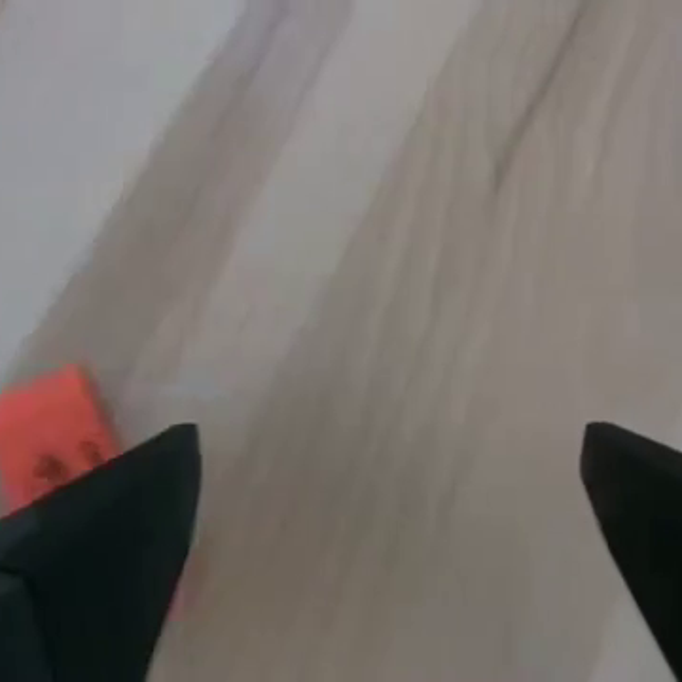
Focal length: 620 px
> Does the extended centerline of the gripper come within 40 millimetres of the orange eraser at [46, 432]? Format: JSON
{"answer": false}
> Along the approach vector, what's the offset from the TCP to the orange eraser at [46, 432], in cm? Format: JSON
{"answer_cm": 0.6}
